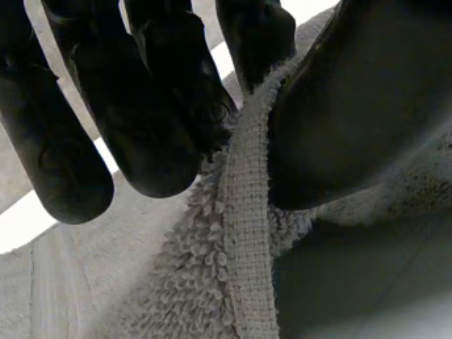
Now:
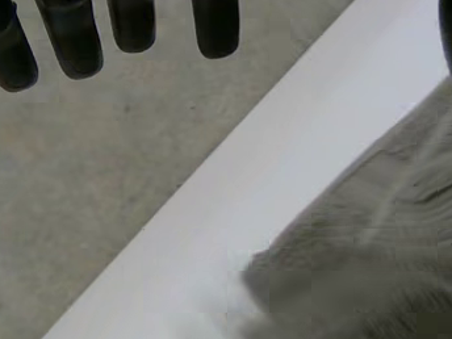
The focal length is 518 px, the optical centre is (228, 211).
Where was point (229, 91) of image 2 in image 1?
[2, 178]
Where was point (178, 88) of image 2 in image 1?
out of view
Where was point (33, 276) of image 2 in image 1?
out of view
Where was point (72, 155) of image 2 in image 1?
out of view
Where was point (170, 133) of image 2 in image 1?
out of view
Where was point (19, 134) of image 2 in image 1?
out of view
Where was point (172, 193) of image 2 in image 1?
out of view
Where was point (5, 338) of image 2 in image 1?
out of view
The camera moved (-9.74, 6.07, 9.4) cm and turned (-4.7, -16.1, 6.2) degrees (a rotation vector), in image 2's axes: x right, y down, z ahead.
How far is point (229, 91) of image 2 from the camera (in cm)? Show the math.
In image 1: (2, 178)
Lens distortion: small
Corrected for the turn = (2, 178) rotated by (4.7, 16.1, -6.2) degrees = (155, 154)
Shift in x = 155 - 229 = -74 px
Pixels from centre = 155 - 228 = -73 px
Depth = (focal length * move right - pixels from centre * move ahead) / shift = (518 * (-9.74) - (-73) * 9.4) / (-74) = (-5045.32 - (-686.2)) / (-74) = -4359.12 / (-74) = 58.9 cm
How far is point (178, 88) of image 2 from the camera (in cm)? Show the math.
In image 1: out of view, so can't triangulate
Depth by eye: about 55.9 cm
